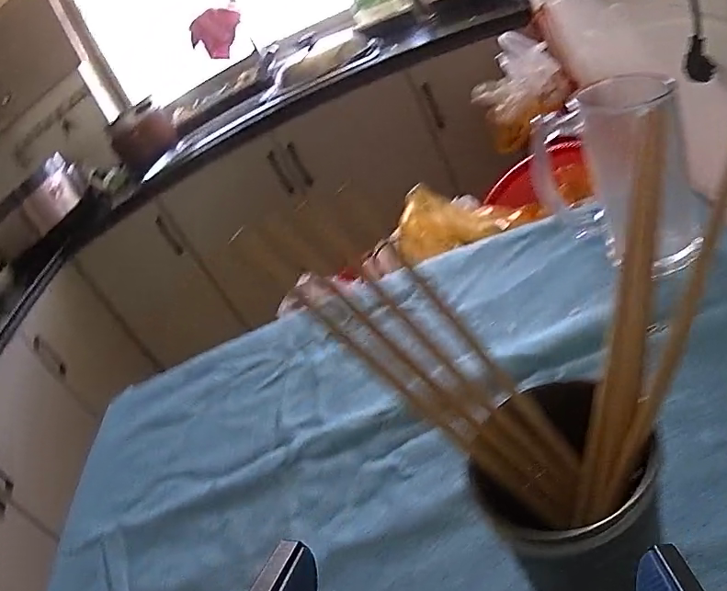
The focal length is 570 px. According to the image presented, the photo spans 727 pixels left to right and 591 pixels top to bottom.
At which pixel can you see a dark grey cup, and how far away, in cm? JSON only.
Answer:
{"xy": [583, 549], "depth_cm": 18.2}

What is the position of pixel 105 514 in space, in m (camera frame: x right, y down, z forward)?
(-0.267, 0.200, 0.491)

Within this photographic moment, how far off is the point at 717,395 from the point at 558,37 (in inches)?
41.26

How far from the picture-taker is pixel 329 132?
1417 mm

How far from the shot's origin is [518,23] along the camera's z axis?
4.107 feet

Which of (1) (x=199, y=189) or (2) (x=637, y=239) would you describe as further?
(1) (x=199, y=189)

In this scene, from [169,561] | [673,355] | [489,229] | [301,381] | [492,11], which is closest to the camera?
[673,355]

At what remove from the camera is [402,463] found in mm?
374

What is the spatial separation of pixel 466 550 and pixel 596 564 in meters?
0.120

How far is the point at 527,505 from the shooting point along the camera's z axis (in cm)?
23.2

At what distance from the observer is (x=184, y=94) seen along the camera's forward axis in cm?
195.7

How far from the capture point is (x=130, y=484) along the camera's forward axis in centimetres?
50.8

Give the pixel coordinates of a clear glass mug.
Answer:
(608, 147)

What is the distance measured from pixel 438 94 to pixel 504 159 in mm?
249

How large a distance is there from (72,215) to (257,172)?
2.206ft

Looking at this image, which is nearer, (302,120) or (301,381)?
(301,381)

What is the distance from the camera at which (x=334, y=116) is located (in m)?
1.395

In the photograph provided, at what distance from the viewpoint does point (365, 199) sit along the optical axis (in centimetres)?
151.3

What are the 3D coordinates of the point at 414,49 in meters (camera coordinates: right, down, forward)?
(0.100, -0.613, 1.303)
